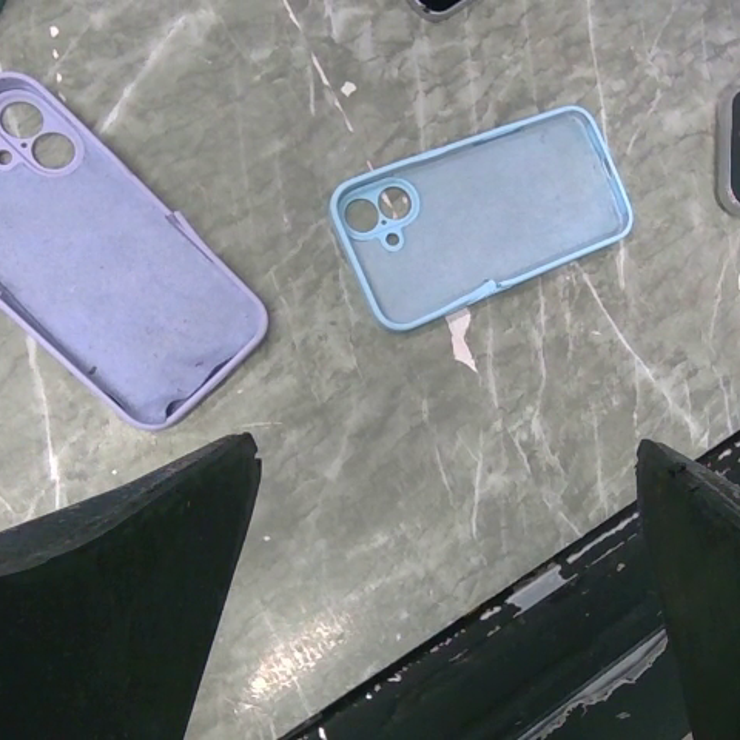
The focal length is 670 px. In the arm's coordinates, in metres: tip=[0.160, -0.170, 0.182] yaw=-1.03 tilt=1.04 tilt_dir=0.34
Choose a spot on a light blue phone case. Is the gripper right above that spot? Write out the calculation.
Light blue phone case: at (478, 215)
Spot straight below the gripper: (339, 452)
Error right in the image ≈ 0.064 m
Error up in the image ≈ 0.120 m
Image right, in the arm's axes = (cos(yaw), sin(yaw)) = (cos(-1.03), sin(-1.03)) = (0.515, -0.857)
Image up, in the arm's axes = (-sin(yaw), cos(yaw)) = (0.857, 0.515)
Move = error right × image right + error up × image up = 0.064 × (0.515, -0.857) + 0.120 × (0.857, 0.515) = (0.136, 0.007) m
Goal = tip + move = (0.160, -0.170) + (0.136, 0.007) = (0.296, -0.163) m
Length of the move = √(0.136² + 0.007²) = 0.136 m
Lined up (within 0.02 m)? 0.136 ≥ 0.02, so no
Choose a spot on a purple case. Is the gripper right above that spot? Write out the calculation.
Purple case: at (93, 262)
Spot straight below the gripper: (339, 452)
Error right in the image ≈ -0.108 m
Error up in the image ≈ 0.079 m
Image right, in the arm's axes = (cos(yaw), sin(yaw)) = (cos(-1.03), sin(-1.03)) = (0.515, -0.857)
Image up, in the arm's axes = (-sin(yaw), cos(yaw)) = (0.857, 0.515)
Move = error right × image right + error up × image up = -0.108 × (0.515, -0.857) + 0.079 × (0.857, 0.515) = (0.012, 0.133) m
Goal = tip + move = (0.160, -0.170) + (0.012, 0.133) = (0.172, -0.037) m
Length of the move = √(0.012² + 0.133²) = 0.134 m
Lined up (within 0.02 m)? 0.134 ≥ 0.02, so no
